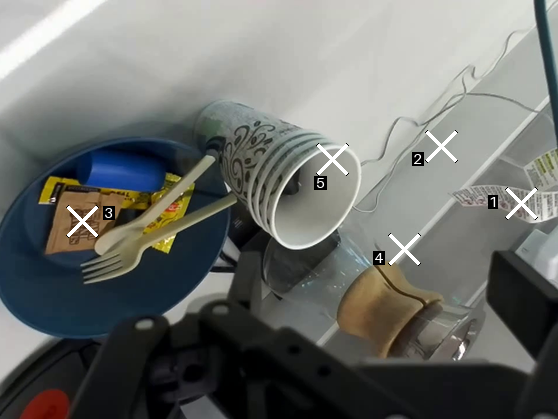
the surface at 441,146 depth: 24.4 in
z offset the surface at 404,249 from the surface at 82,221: 8.0 in
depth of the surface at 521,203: 17.1 in
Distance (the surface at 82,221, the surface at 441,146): 19.3 in
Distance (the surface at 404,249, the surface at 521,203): 6.4 in
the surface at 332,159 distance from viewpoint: 13.2 in
